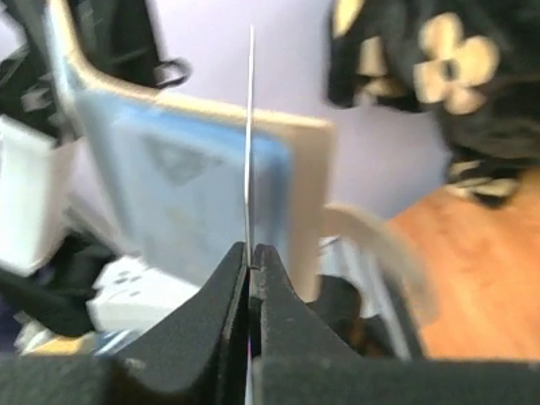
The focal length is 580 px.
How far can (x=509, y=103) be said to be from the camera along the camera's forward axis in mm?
587

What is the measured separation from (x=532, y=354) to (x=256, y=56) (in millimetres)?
467

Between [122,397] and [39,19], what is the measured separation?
28.0 centimetres

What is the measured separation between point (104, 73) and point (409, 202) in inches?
25.30

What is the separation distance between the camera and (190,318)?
96mm

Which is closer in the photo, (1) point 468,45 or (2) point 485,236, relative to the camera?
(1) point 468,45

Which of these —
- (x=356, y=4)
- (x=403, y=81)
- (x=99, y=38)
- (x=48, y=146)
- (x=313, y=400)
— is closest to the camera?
(x=313, y=400)

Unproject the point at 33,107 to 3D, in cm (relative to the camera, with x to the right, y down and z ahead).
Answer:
(-17.2, -6.9, 42.4)

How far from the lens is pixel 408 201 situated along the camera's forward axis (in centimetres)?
84.0

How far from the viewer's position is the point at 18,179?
48.2cm

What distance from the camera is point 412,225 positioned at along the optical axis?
0.78m

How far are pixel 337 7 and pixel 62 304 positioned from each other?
426mm

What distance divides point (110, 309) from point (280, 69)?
1.229ft

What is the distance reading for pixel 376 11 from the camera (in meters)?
0.62

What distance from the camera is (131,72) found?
0.30m

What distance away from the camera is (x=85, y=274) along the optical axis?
0.58m

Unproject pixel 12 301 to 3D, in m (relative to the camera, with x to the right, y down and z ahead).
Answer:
(-0.245, 0.094, 0.560)

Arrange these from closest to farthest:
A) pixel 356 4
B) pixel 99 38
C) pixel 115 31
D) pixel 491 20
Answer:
pixel 99 38 → pixel 115 31 → pixel 491 20 → pixel 356 4

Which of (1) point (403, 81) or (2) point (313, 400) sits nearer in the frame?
(2) point (313, 400)

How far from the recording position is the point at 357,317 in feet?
1.79

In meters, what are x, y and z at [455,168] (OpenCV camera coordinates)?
(0.237, -0.044, 0.737)

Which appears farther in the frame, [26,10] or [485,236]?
[485,236]

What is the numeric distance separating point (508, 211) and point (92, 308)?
0.47m
